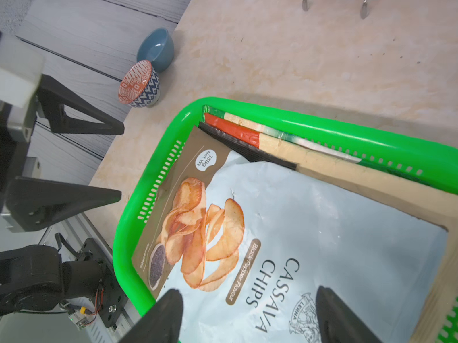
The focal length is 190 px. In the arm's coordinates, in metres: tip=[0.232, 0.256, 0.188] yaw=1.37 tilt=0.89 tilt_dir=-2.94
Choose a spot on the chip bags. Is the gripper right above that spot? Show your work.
Chip bags: at (276, 148)
Spot straight below the gripper: (287, 279)
Gap right in the picture ≈ -0.009 m
Gap up in the picture ≈ 0.115 m
Picture right, in the arm's axes = (cos(yaw), sin(yaw)) = (cos(1.37), sin(1.37)) = (0.199, 0.980)
Picture up, in the arm's axes = (-sin(yaw), cos(yaw)) = (-0.980, 0.199)
Move = gap right × picture right + gap up × picture up = -0.009 × (0.199, 0.980) + 0.115 × (-0.980, 0.199) = (-0.114, 0.014) m
Goal = tip + move = (0.232, 0.256) + (-0.114, 0.014) = (0.118, 0.270) m
Distance to move = √((-0.114)² + 0.014²) = 0.115 m
Lined up (within 0.02 m)? 0.115 ≥ 0.02, so no
